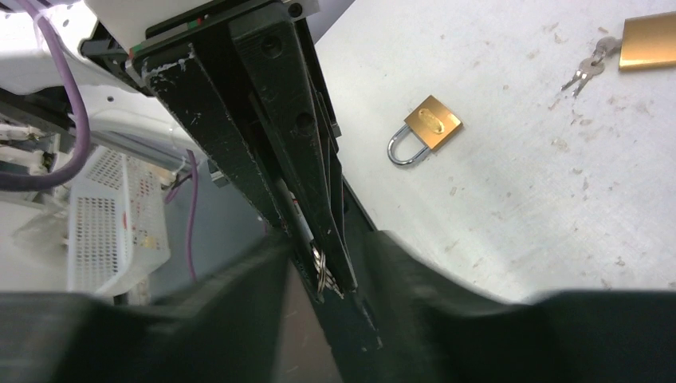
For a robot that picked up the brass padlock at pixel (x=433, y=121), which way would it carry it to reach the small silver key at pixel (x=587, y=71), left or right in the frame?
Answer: right
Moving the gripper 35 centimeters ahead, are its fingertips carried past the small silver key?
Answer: Yes
